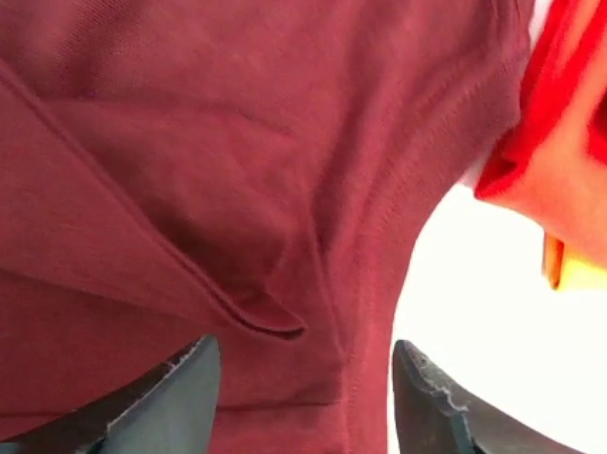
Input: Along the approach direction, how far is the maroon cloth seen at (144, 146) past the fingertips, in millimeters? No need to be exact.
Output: 41
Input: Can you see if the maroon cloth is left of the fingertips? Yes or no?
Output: yes
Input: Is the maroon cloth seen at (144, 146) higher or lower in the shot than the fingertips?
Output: higher
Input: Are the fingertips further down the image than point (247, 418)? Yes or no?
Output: no
